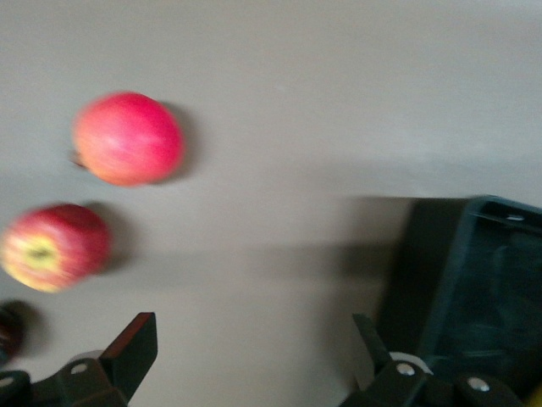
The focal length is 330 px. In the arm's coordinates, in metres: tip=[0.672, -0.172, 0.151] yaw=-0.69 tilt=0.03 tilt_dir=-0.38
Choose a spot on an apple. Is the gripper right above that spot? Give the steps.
Apple: pixel (53, 246)
Spot straight below the gripper: (258, 259)
Gap right in the image ≈ -0.154 m
Gap up in the image ≈ 0.029 m
Image right, in the arm's axes = (cos(yaw), sin(yaw)) = (cos(-0.69), sin(-0.69)) = (0.771, -0.637)
Image up, in the arm's axes = (-sin(yaw), cos(yaw)) = (0.637, 0.771)
Move = gap right × image right + gap up × image up = -0.154 × (0.771, -0.637) + 0.029 × (0.637, 0.771) = (-0.100, 0.120) m
New position = tip + move = (0.672, -0.172) + (-0.100, 0.120) = (0.572, -0.052) m
Length of the move = √((-0.100)² + 0.120²) = 0.156 m
Lined up (within 0.02 m)? 0.156 ≥ 0.02, so no
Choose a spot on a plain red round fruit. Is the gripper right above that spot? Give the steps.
Plain red round fruit: pixel (128, 138)
Spot straight below the gripper: (258, 259)
Gap right in the image ≈ -0.090 m
Gap up in the image ≈ 0.107 m
Image right, in the arm's axes = (cos(yaw), sin(yaw)) = (cos(-0.69), sin(-0.69)) = (0.771, -0.637)
Image up, in the arm's axes = (-sin(yaw), cos(yaw)) = (0.637, 0.771)
Move = gap right × image right + gap up × image up = -0.090 × (0.771, -0.637) + 0.107 × (0.637, 0.771) = (-0.001, 0.140) m
New position = tip + move = (0.672, -0.172) + (-0.001, 0.140) = (0.671, -0.032) m
Length of the move = √((-0.001)² + 0.140²) = 0.140 m
Lined up (within 0.02 m)? 0.140 ≥ 0.02, so no
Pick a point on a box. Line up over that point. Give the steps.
Box: pixel (474, 281)
Spot straight below the gripper: (258, 259)
Gap right in the image ≈ 0.216 m
Gap up in the image ≈ -0.028 m
Image right, in the arm's axes = (cos(yaw), sin(yaw)) = (cos(-0.69), sin(-0.69)) = (0.771, -0.637)
Image up, in the arm's axes = (-sin(yaw), cos(yaw)) = (0.637, 0.771)
Move = gap right × image right + gap up × image up = 0.216 × (0.771, -0.637) + (-0.028) × (0.637, 0.771) = (0.149, -0.159) m
New position = tip + move = (0.672, -0.172) + (0.149, -0.159) = (0.821, -0.331) m
Length of the move = √(0.149² + (-0.159)²) = 0.218 m
Lined up before moving (within 0.02 m)? 0.218 ≥ 0.02, so no
